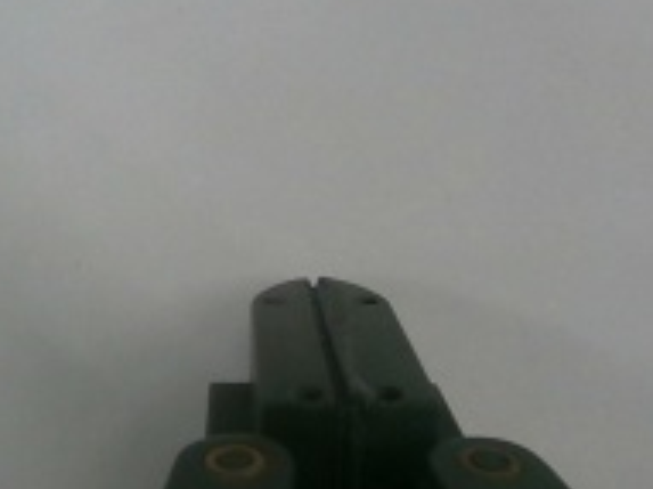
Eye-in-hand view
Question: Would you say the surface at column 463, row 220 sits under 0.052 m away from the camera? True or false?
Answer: false

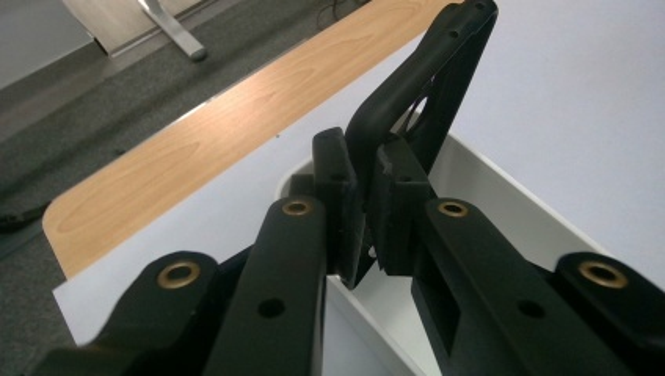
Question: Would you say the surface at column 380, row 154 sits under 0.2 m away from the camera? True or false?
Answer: true

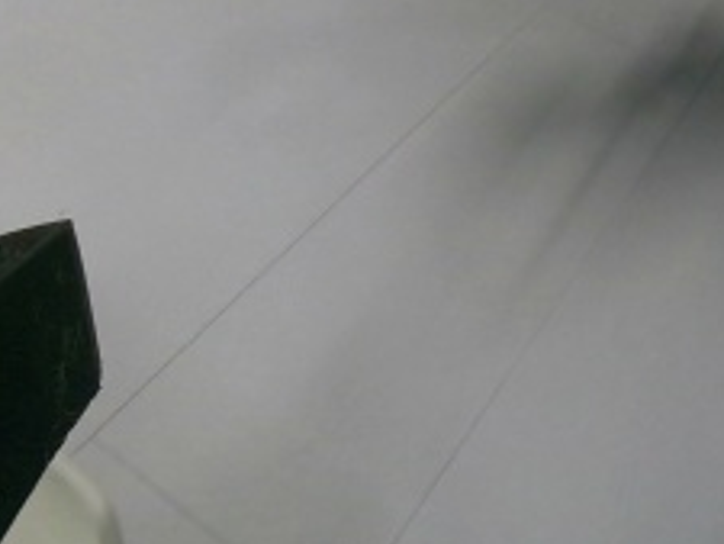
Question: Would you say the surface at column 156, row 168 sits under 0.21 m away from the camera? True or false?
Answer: false

